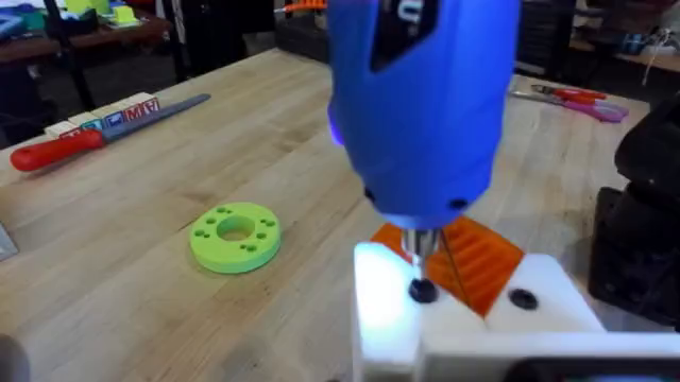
Prompt: Pixel [537, 140] is how far from the camera (centimetres)?
Response: 60.8

Prompt: What is the distance between the camera and pixel [94, 80] (centimetres)?
Response: 296.2

Prompt: Judging by depth only, is pixel [432, 174] nearer to the viewer than pixel [215, 328]? Write 1 for yes and 0 for no.
Response: 1

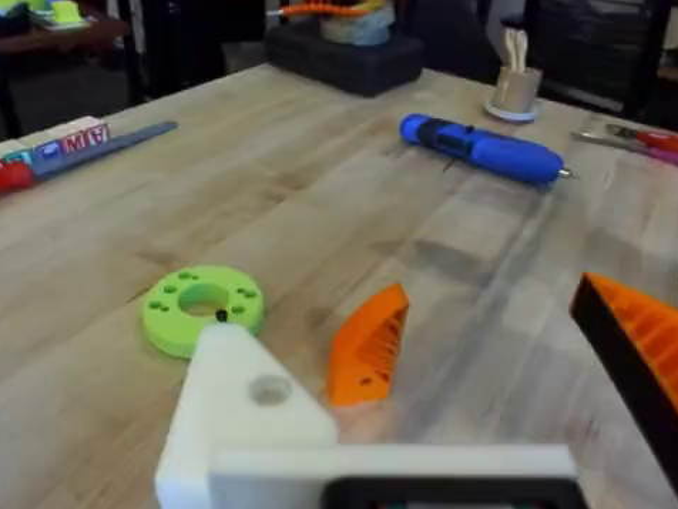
Prompt: Pixel [537, 151] is how far from the camera (centimetres)?
Response: 60.6

Prompt: What is the distance between the camera and the bare white holder at [252, 412] (centimetres)?
Response: 10.2

Prompt: Judging by depth only, is the blue screwdriver at [483, 147] nearer to the viewer than the small ribbed wedge at [365, 345]? Write 1 for yes and 0 for no.
Response: 0

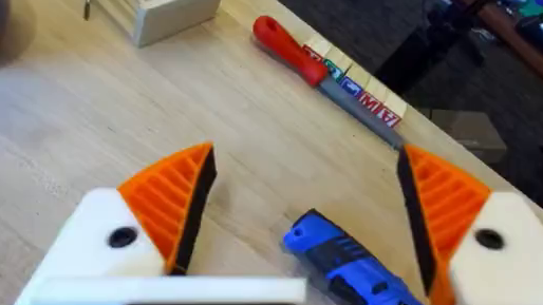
Prompt: The blue screwdriver at [352, 260] is how far from the camera (centimetres)?
Response: 33.4

Prompt: What is the distance between the camera and pixel [486, 102] (centimetres)?
Response: 239.9

Prompt: Judging by depth only, is pixel [36, 201] nearer to the viewer than the red-handled screwdriver at [324, 75]? Write 1 for yes and 0 for no.
Response: 1

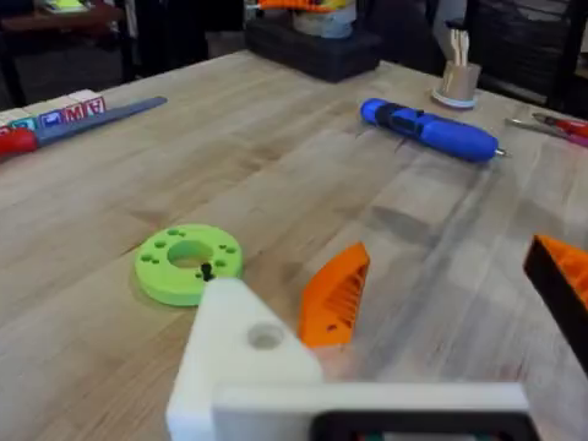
Prompt: The lime-green disc at [188, 260] is how far from the camera (centimetres)?
Response: 40.6

Prompt: What is the distance between the camera and the bare white holder at [241, 349] (centimetres)?
Response: 10.4

Prompt: Judging by depth only, is pixel [232, 39] nearer to the viewer than the blue screwdriver at [430, 128]? Write 1 for yes and 0 for no.
Response: 0

